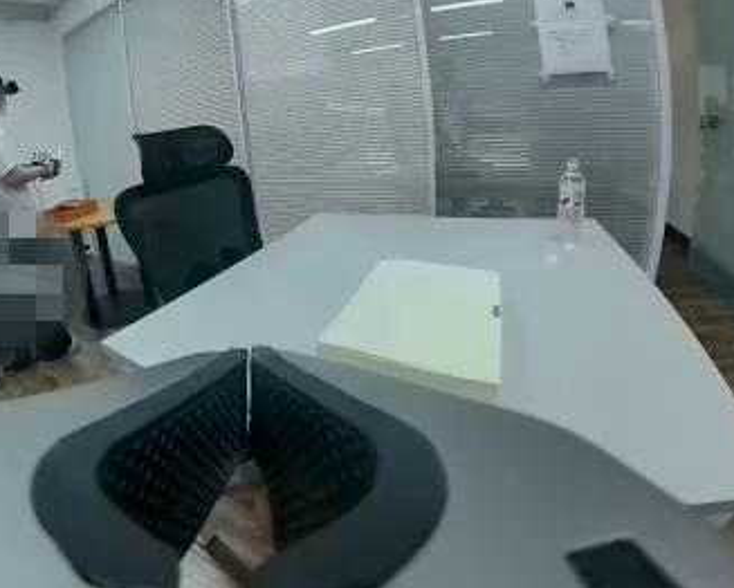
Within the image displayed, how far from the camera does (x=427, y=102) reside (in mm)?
1452

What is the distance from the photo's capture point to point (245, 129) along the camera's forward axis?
1.726m

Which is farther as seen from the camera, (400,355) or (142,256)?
(142,256)

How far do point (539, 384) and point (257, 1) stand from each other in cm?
206.2

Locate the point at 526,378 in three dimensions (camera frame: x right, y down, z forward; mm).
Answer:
(223, 122, 503)

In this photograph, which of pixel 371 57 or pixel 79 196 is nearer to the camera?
pixel 371 57

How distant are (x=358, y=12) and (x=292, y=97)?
56.2cm

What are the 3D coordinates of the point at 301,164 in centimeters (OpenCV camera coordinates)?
(-33.3, -69.4, 174.5)

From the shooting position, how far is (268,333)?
23.07 inches

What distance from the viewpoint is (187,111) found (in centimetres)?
176.1

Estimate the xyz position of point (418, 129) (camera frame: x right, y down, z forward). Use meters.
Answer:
(0.276, -0.749, 1.517)

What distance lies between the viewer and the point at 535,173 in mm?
1500

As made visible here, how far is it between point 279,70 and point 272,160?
0.515 meters

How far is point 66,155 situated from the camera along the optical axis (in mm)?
2187

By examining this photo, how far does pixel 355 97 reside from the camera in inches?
59.41

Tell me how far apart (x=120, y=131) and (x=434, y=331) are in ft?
9.212

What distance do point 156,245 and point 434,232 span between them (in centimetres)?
80.9

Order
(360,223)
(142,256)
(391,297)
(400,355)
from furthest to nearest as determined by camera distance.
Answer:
(360,223) > (142,256) > (391,297) > (400,355)

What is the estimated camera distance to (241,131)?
1.738m

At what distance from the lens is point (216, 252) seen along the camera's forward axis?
93.8 centimetres

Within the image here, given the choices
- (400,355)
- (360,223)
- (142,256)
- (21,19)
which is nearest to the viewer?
(400,355)

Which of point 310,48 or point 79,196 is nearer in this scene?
point 310,48

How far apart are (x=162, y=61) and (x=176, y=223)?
180.1 centimetres
